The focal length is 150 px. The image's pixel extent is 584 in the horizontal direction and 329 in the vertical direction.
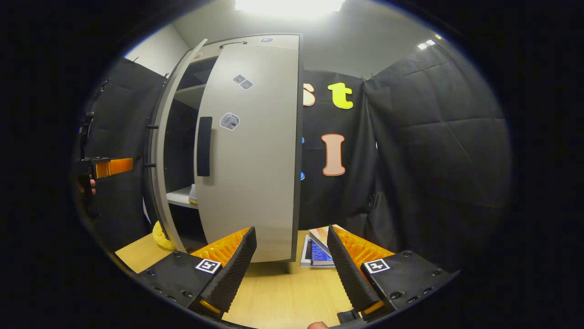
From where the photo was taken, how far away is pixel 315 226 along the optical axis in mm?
976

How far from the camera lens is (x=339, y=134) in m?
0.938

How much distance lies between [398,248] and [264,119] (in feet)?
3.546

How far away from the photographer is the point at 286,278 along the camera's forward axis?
41.6 centimetres

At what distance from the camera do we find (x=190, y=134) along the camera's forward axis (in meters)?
0.553

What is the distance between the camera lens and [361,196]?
94.9 centimetres

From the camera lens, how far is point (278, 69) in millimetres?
321

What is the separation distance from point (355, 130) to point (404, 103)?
43.6 centimetres

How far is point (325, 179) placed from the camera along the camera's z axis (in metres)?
0.952

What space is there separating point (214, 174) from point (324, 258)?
55.7 centimetres

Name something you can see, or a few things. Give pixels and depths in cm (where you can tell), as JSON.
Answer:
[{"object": "shoe cabinet", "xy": [237, 146], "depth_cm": 30.2}, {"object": "pale wooden floor", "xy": [282, 297]}, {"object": "pale shoe", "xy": [193, 195]}, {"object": "dark handle", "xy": [204, 146], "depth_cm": 26.3}, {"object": "yellow plush toy", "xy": [160, 234]}]

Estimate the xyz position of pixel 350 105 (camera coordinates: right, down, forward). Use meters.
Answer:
(0.424, -0.530, 0.936)

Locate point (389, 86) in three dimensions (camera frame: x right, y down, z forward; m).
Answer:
(0.633, -0.609, 0.656)

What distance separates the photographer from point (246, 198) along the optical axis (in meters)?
0.316

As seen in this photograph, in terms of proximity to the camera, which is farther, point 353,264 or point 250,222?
point 250,222

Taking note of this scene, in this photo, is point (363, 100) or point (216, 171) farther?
point (363, 100)

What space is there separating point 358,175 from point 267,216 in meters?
0.819

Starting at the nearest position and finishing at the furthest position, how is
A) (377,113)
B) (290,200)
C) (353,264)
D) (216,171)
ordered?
(353,264) < (216,171) < (290,200) < (377,113)
